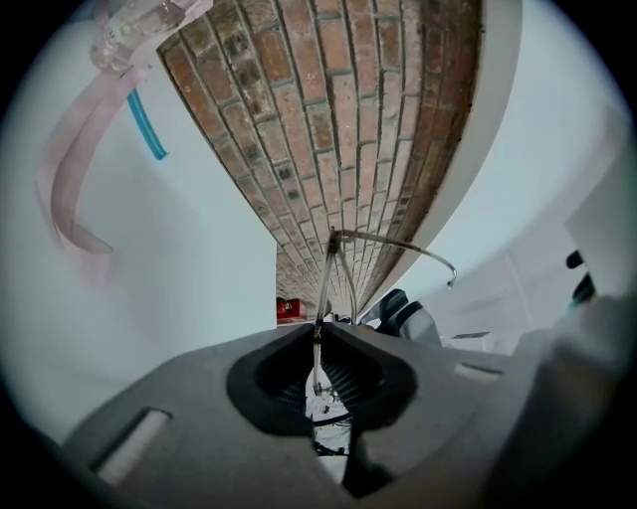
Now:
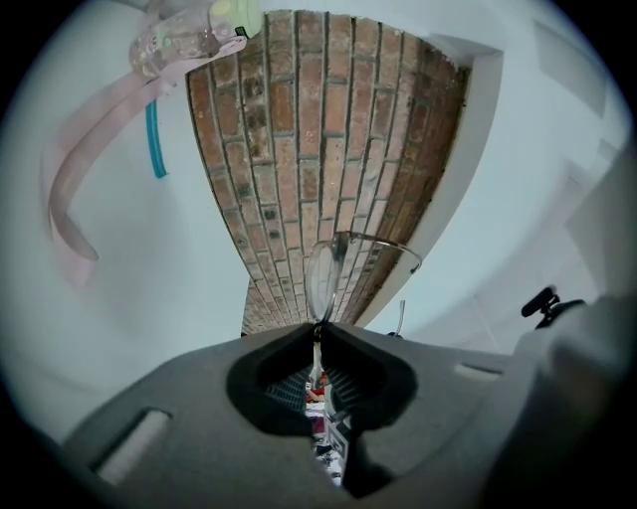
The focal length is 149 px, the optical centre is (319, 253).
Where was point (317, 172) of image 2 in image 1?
[327, 116]
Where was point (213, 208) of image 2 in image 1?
[225, 179]
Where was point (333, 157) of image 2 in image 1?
[344, 97]
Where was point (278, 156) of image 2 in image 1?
[281, 108]
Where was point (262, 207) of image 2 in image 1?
[275, 167]
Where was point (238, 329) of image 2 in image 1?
[272, 295]
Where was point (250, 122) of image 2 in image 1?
[242, 80]
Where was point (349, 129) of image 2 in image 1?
[356, 64]
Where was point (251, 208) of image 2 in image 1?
[264, 170]
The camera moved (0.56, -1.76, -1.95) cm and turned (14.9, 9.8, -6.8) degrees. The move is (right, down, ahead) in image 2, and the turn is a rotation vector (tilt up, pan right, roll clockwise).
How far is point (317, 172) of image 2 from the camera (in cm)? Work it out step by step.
Match in image 1: (327, 116)
Lens distortion: too large to triangulate
Depth by eye ≈ 36.4 cm
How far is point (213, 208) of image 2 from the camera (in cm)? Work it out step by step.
Match in image 1: (225, 179)
Lens distortion: too large to triangulate
Depth by eye ≈ 35.2 cm
